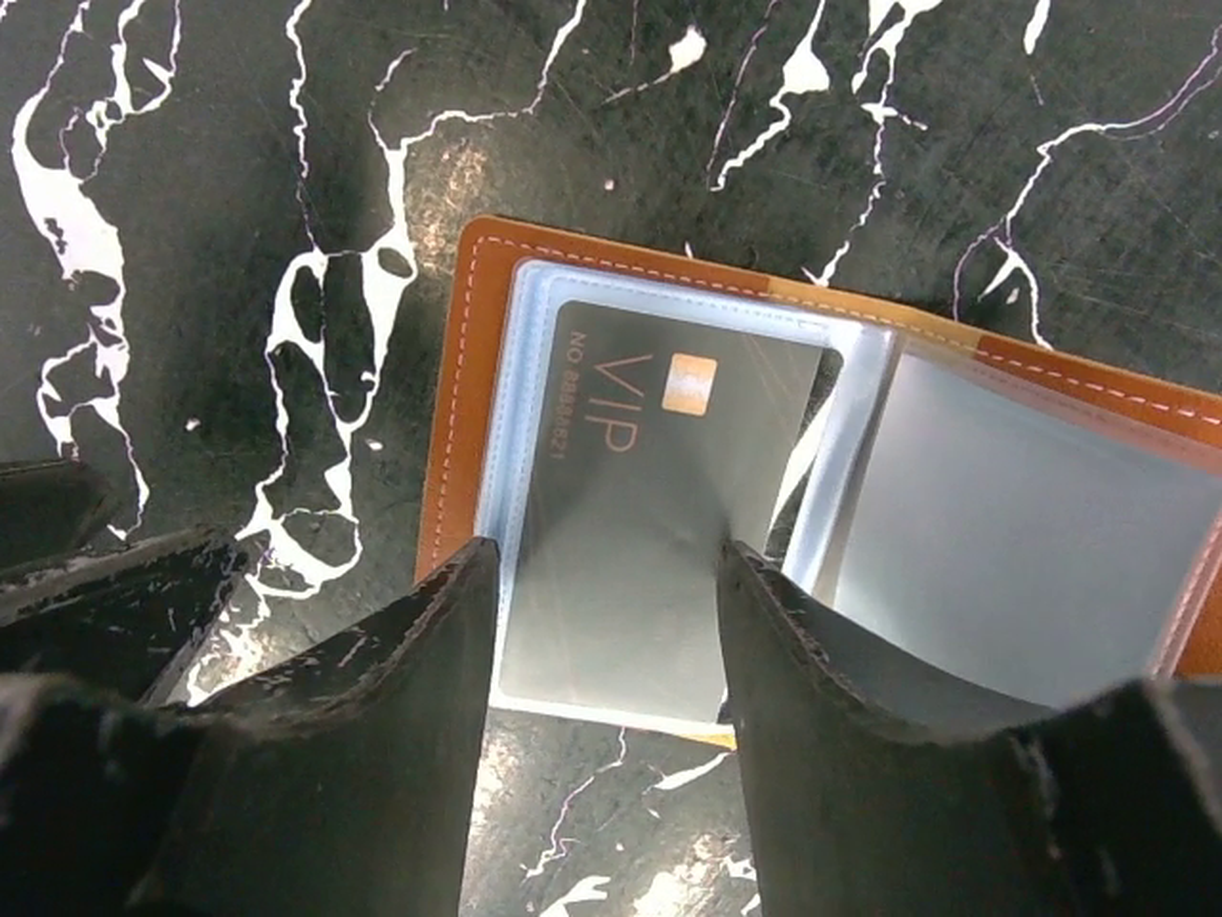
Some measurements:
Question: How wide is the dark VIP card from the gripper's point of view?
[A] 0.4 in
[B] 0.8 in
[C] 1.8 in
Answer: C

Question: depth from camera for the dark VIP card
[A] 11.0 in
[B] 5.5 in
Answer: B

